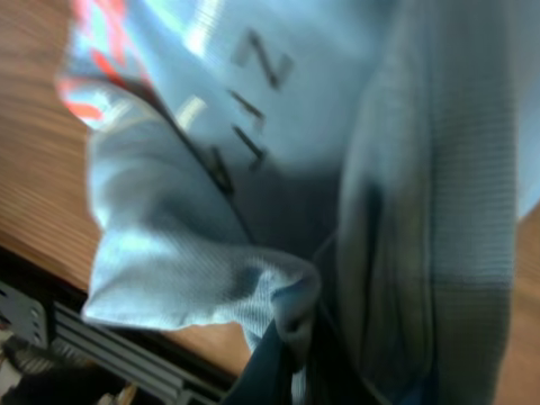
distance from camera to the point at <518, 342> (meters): 0.198
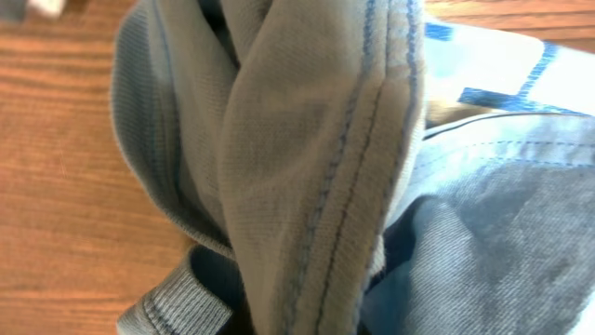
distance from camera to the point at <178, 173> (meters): 0.136
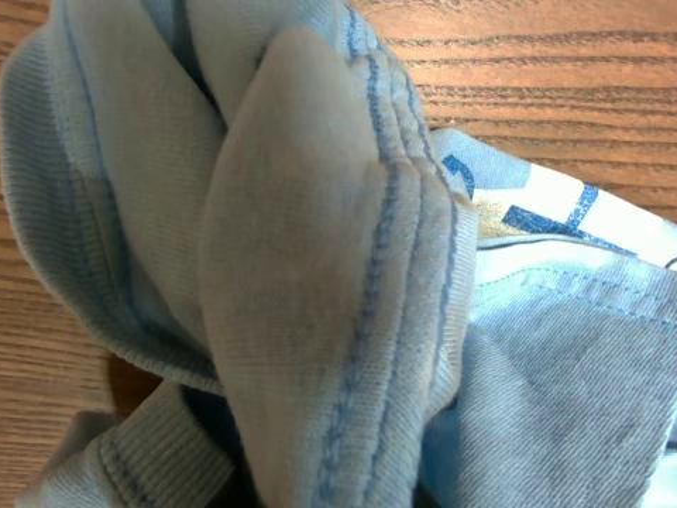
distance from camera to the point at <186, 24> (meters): 0.117
